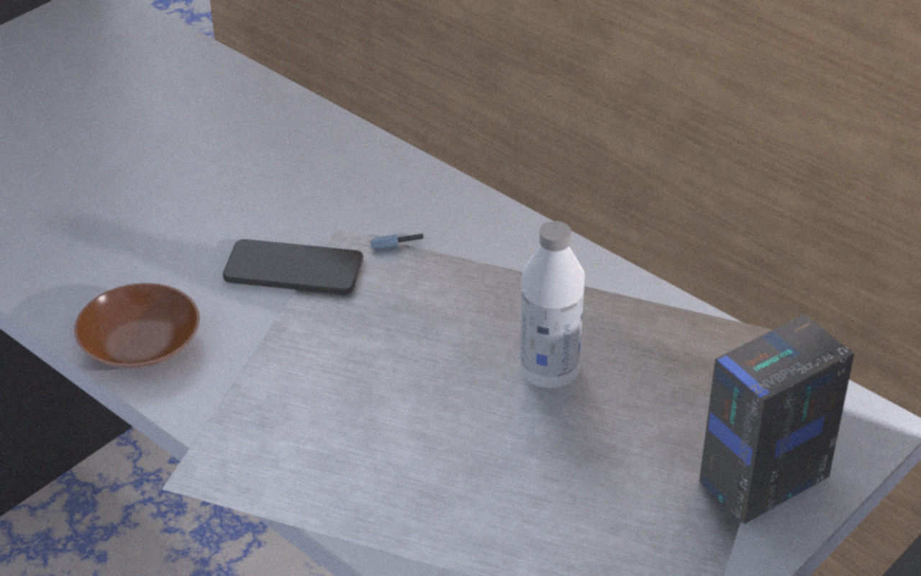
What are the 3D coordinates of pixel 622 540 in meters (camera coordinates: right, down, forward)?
(0.148, 0.230, 1.537)

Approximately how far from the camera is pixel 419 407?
166.8cm

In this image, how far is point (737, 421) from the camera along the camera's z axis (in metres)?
1.496

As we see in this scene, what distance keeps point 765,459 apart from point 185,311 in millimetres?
625

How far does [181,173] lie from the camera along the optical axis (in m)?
1.964

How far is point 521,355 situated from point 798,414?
312 millimetres

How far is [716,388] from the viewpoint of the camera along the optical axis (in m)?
1.504

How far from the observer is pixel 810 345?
4.921 ft

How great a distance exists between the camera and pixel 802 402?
148.8cm

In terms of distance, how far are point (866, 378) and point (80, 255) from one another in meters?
0.910

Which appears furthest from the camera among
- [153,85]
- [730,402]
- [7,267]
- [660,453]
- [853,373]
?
[153,85]

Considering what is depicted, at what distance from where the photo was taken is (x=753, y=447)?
58.60 inches

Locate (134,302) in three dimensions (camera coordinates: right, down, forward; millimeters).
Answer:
(-342, 15, 1769)

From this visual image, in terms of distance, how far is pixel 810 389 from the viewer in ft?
4.865

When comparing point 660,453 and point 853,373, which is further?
point 853,373

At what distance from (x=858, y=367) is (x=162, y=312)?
2.641ft

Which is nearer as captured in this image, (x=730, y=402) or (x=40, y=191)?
(x=730, y=402)
